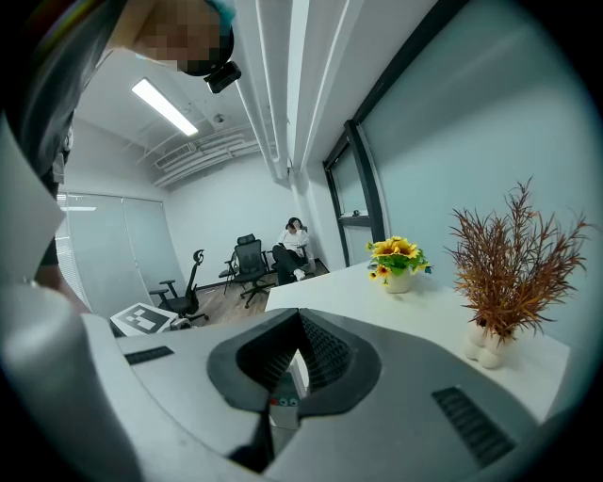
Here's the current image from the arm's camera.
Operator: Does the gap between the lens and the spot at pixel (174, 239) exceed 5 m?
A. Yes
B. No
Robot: B. No
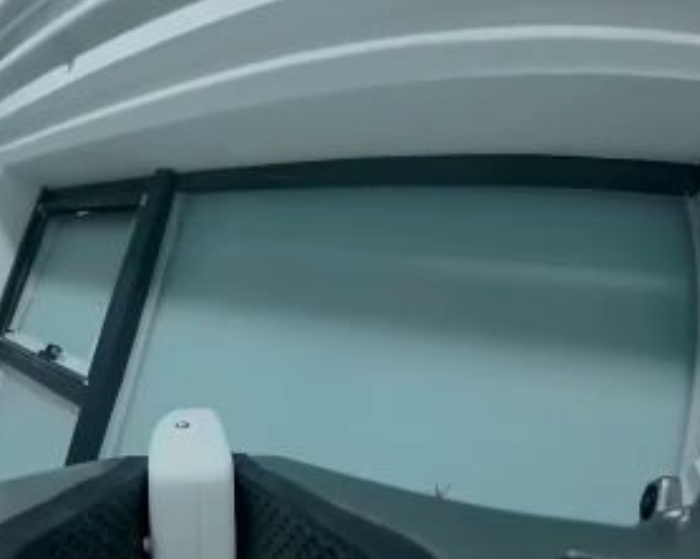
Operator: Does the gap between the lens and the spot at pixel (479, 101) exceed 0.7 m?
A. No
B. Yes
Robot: B. Yes
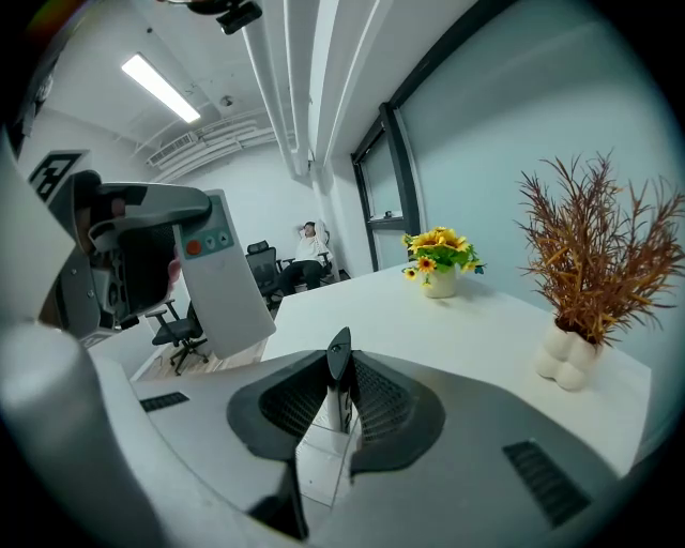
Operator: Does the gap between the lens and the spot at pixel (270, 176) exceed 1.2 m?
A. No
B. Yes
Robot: B. Yes
